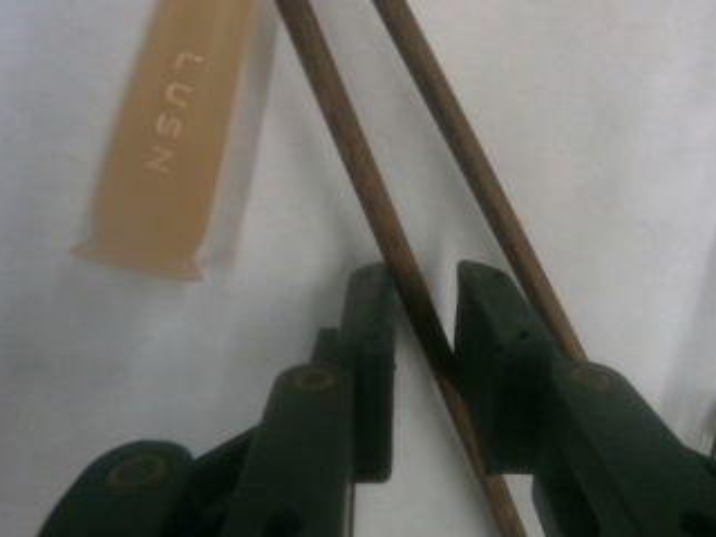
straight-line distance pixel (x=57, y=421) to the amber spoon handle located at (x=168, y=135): 6 cm
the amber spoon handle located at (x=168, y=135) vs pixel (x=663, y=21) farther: Pixel (x=663, y=21)
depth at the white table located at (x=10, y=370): 9 cm
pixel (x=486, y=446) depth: 7 cm
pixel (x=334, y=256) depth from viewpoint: 11 cm
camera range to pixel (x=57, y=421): 10 cm
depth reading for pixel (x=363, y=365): 7 cm
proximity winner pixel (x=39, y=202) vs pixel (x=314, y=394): Pixel (x=314, y=394)
